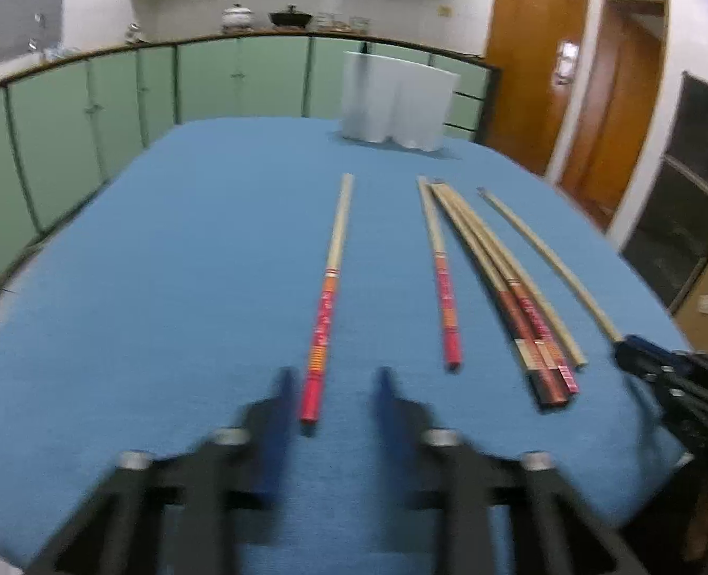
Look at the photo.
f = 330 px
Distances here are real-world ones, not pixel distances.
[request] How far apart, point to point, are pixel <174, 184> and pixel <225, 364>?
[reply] roughly 20.9 cm
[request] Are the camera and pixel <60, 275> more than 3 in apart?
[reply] yes
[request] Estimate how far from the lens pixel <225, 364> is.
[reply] roughly 12.7 cm
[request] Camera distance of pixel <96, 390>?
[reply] roughly 10.2 cm
